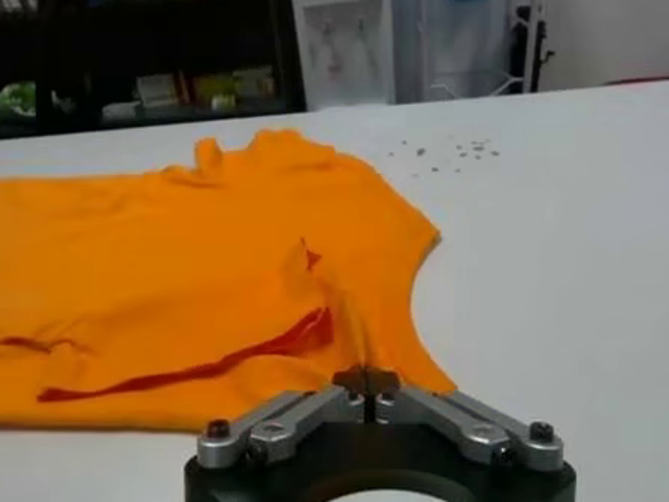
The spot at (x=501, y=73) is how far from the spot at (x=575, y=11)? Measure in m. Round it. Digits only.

0.33

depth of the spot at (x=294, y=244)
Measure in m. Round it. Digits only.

0.36

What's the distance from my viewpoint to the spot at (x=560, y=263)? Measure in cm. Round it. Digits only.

32

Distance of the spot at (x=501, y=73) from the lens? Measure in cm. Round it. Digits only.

191

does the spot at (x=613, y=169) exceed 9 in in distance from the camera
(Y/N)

Y

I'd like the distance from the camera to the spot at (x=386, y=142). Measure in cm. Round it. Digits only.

51

